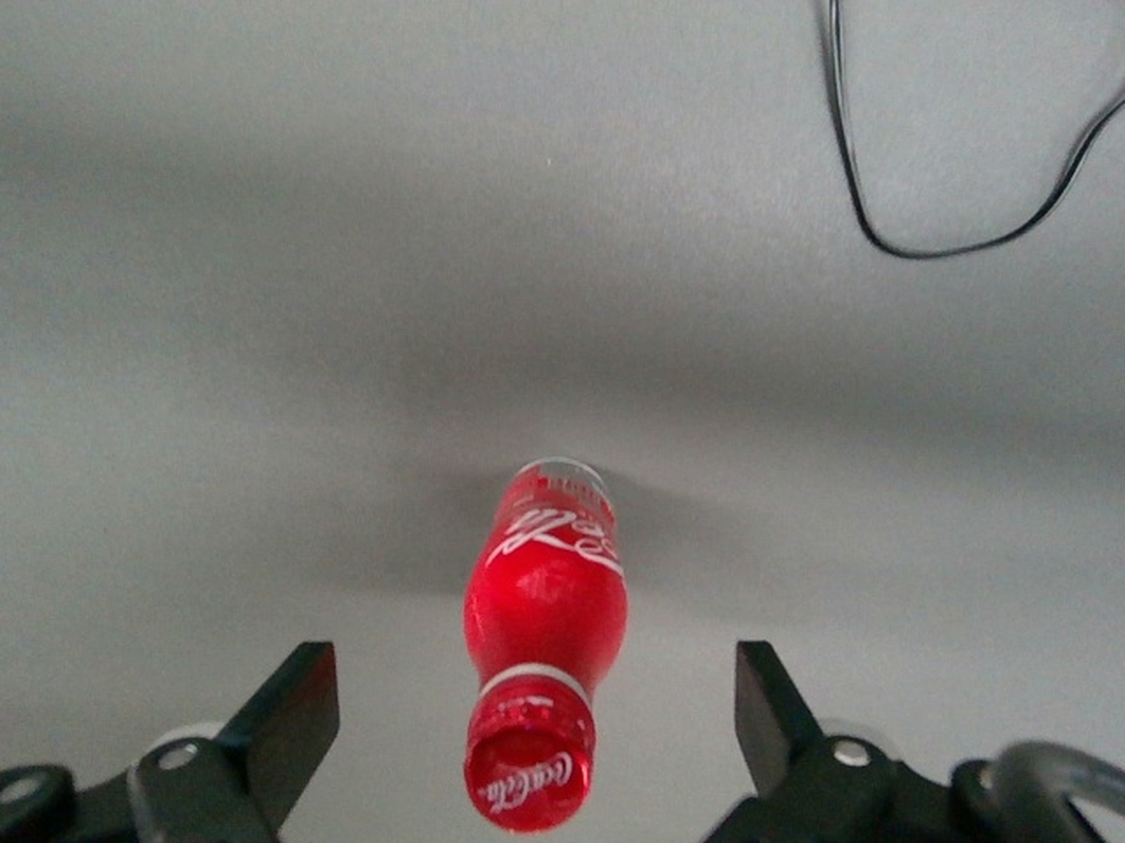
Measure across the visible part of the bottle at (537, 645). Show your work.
True span ~ 4.3 cm
Edge pixels: (468, 645), (619, 645)
Span in the image = 619 - 468 = 151 px
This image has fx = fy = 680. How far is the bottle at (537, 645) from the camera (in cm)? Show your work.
Distance = focal length * true span / span in the image = 680 * 4.3 / 151 = 19.4 cm
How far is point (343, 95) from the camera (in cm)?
29.1
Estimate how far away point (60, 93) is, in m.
0.292
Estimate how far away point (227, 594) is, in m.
0.326
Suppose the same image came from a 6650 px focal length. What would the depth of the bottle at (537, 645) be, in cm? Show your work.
Distance = focal length * true span / span in the image = 6650 * 4.3 / 151 = 189.4 cm
